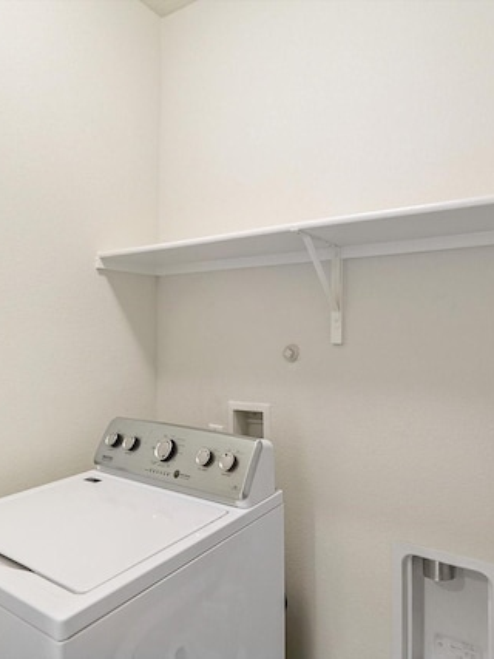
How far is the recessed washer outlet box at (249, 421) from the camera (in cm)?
162.0
